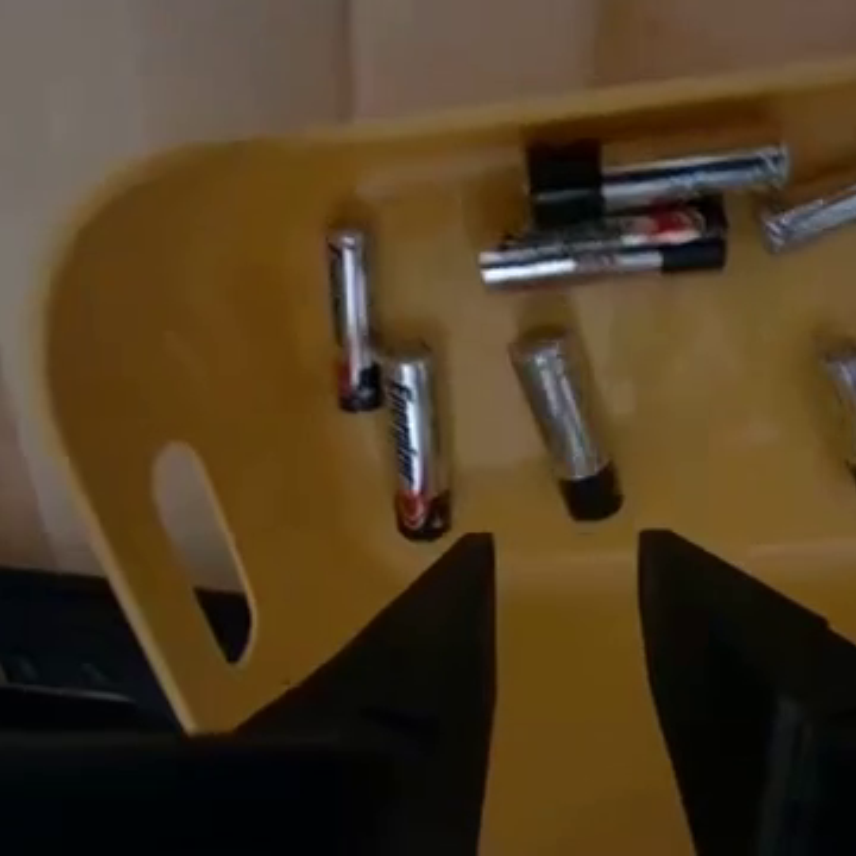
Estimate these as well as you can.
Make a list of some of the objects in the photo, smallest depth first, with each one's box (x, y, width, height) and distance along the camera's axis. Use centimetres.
1. battery: [525, 140, 264, 88]; 14.6 cm
2. battery: [478, 197, 250, 93]; 15.0 cm
3. battery: [511, 328, 112, 193]; 17.3 cm
4. battery: [326, 226, 54, 185]; 17.4 cm
5. battery: [383, 342, 69, 200]; 18.2 cm

